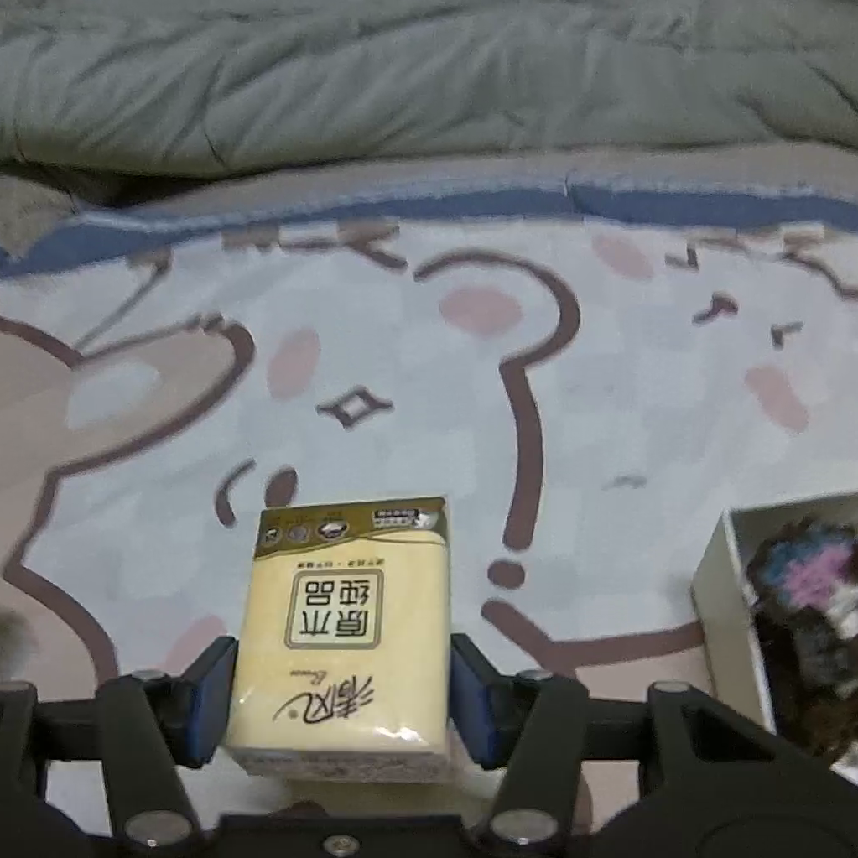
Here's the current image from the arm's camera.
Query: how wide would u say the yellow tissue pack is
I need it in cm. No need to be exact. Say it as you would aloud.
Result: four centimetres
